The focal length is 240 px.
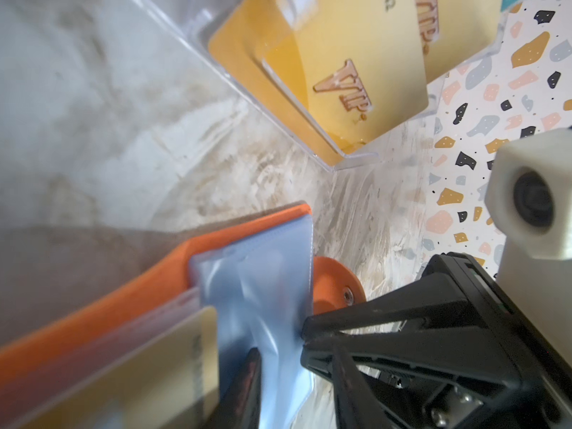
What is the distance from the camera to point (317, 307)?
0.137 metres

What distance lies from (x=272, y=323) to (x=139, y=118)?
83mm

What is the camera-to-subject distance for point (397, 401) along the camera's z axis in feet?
0.372

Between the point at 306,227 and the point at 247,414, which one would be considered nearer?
the point at 247,414

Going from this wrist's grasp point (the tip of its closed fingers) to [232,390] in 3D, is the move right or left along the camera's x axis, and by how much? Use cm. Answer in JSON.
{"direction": "left", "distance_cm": 2.0}

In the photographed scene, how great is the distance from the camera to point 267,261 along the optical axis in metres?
0.099

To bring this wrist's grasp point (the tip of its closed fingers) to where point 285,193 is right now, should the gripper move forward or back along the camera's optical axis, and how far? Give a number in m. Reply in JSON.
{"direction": "forward", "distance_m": 0.022}

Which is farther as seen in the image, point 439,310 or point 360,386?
point 439,310

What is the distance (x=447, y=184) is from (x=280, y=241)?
2.050 feet

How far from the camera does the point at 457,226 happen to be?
1.896 ft

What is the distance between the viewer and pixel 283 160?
110 mm

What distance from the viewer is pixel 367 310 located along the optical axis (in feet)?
0.377

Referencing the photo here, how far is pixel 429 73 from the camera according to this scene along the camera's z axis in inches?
4.36

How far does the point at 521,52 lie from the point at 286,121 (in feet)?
2.176

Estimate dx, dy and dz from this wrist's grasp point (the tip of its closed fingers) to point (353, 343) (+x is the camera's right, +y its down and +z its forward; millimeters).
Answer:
(26, -2, 11)

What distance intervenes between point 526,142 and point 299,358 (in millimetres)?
125

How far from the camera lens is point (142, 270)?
0.066 m

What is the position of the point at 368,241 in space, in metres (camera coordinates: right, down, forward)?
(0.076, 0.024, 0.218)

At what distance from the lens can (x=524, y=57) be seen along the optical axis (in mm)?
476

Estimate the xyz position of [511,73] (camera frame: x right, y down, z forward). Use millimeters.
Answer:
(469, -274, 490)

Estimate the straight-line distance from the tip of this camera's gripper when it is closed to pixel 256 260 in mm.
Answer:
41

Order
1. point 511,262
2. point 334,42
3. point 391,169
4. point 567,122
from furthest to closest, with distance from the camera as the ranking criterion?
point 567,122 > point 391,169 > point 511,262 > point 334,42

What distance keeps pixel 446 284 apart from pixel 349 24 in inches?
4.58

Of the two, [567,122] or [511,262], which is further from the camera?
[567,122]

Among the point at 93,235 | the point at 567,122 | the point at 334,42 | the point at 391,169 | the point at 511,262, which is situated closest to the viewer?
the point at 93,235

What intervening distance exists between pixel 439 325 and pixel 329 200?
3.39 inches

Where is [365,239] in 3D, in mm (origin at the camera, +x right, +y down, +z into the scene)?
(72, 22, 213)
